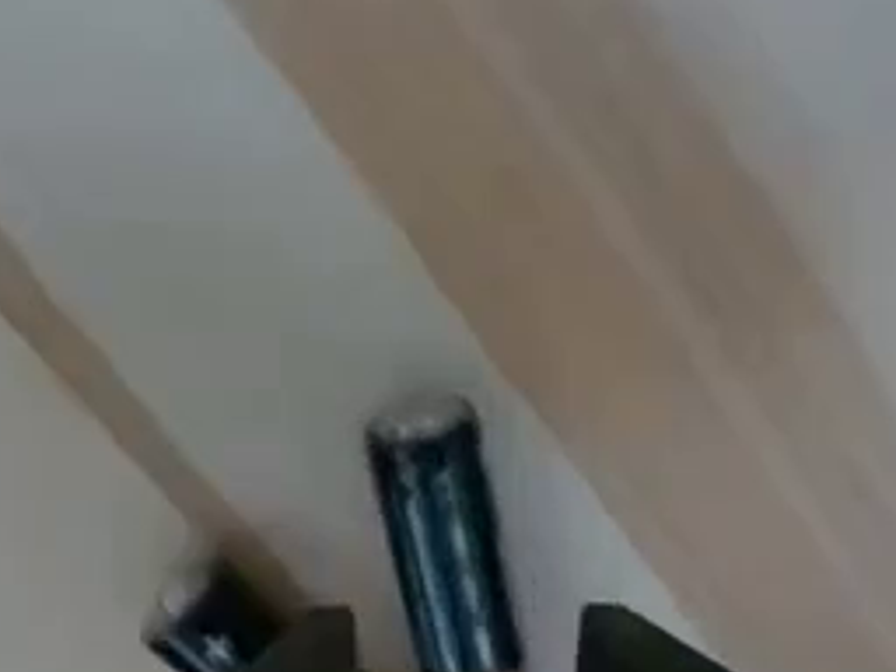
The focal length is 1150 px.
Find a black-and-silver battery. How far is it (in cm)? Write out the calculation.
Location: (425, 435)
Edges: (405, 599), (504, 579)
Size in pixels = sqrt((504 - 405)**2 + (599 - 579)**2) = 101 px
Real size ~ 1.2 cm
Distance = focal length * real size / size in pixels = 1150 * 1.2 / 101 = 13.7 cm
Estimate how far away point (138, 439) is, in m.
0.140
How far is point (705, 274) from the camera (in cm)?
13.1
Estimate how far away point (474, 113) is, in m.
0.124
